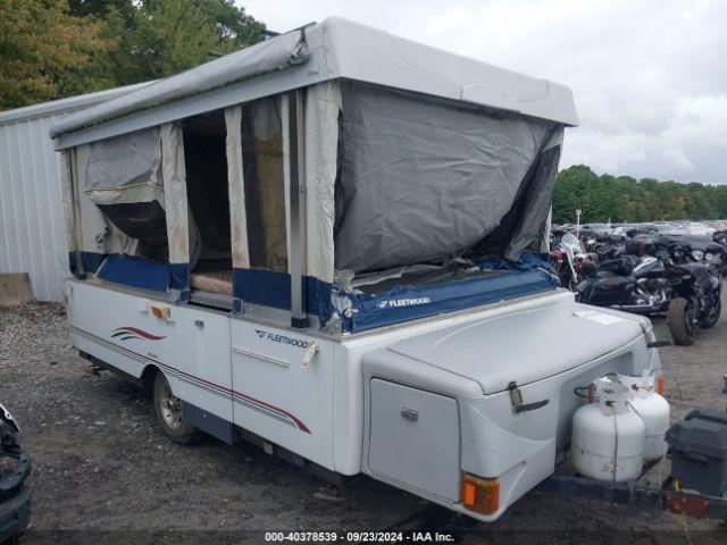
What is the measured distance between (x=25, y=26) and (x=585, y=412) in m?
12.8

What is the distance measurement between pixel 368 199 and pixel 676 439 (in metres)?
1.90

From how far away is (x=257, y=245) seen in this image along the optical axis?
3.49 m

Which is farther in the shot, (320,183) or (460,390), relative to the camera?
(320,183)

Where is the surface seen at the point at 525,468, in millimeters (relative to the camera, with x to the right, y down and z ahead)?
(739, 894, 2684)

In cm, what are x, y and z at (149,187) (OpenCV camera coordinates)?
(-156, -62, 428)

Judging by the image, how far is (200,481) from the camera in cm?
402

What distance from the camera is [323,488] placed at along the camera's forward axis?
11.9 feet

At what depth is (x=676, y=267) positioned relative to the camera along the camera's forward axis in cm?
786

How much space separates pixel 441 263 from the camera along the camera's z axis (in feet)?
13.9

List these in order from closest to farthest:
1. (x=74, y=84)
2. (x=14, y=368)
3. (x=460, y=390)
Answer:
(x=460, y=390)
(x=14, y=368)
(x=74, y=84)

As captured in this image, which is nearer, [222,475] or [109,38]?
[222,475]

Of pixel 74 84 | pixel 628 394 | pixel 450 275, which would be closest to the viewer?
pixel 628 394

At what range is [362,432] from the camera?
2920 millimetres

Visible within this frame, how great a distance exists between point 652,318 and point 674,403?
4.29 metres

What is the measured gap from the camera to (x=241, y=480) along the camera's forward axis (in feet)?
13.1

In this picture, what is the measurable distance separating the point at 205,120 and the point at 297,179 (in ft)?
4.63

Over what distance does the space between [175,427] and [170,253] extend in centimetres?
139

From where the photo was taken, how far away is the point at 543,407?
9.01 ft

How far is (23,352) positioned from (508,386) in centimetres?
709

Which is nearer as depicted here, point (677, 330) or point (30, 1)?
point (677, 330)

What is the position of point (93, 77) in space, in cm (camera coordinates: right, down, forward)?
(-679, -490, 1480)

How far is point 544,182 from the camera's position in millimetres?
4488
